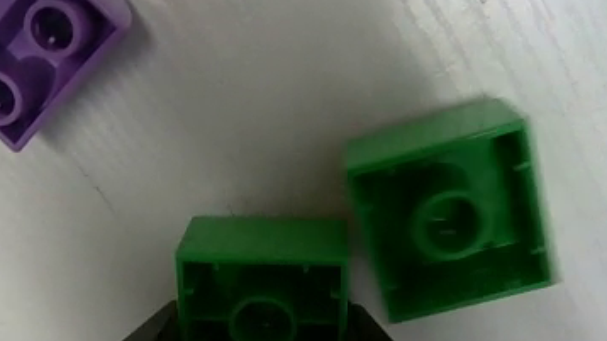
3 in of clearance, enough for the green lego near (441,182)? Yes.
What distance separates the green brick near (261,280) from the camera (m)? Around 0.128 m.
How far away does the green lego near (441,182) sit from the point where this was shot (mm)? Around 116 mm.
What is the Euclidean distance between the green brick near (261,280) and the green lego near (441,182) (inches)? Around 1.5 in.
